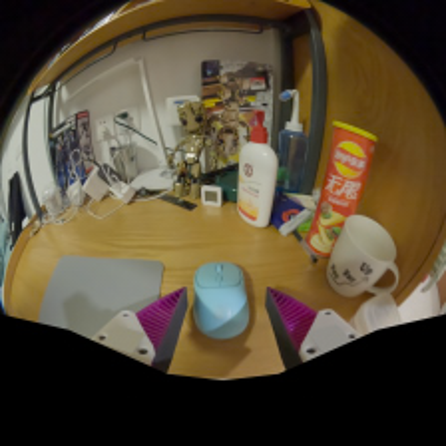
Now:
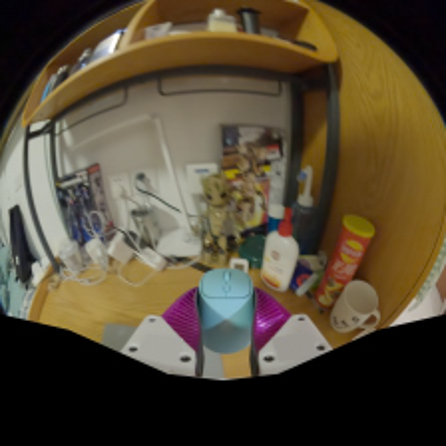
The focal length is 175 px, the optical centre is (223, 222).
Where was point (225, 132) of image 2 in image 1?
[206, 64]
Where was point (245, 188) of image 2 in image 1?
[227, 117]
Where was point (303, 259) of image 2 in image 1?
[293, 197]
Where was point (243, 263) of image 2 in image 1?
[216, 191]
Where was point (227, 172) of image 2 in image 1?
[207, 101]
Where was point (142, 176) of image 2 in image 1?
[125, 115]
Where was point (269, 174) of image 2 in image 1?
[254, 104]
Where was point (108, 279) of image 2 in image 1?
[79, 215]
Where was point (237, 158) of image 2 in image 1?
[218, 87]
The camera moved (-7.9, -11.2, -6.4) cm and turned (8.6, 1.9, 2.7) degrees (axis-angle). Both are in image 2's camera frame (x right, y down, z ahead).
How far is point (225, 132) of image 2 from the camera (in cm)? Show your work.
Match in image 1: (206, 64)
Lens distortion: too large to triangulate
Estimated depth ≈ 41.5 cm
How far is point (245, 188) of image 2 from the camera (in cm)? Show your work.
Match in image 1: (227, 117)
Lens distortion: too large to triangulate
Estimated depth ≈ 50.0 cm
